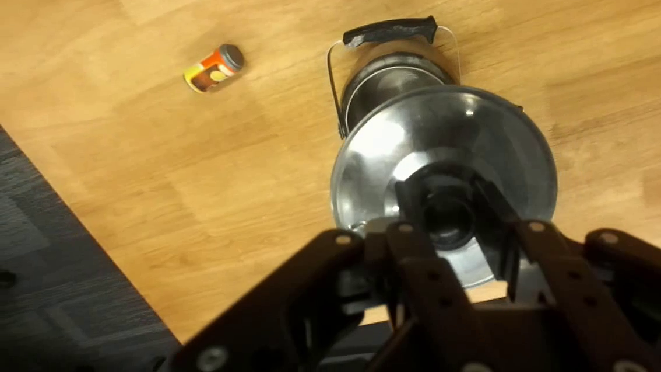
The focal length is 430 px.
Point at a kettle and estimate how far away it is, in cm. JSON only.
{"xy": [373, 89], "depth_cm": 35.5}
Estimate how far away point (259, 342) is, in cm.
8.3
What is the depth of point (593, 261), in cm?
12.0
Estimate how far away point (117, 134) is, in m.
0.482
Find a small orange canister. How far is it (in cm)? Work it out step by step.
Position in the image: (214, 71)
Edges: (189, 86), (241, 51)
Apparent size = √((241 − 189)² + (86 − 51)²) = 63 px
Physical size ≈ 6.0 cm
Distance = focal length × physical size / apparent size = 430 × 6.0 / 63 = 41.0 cm
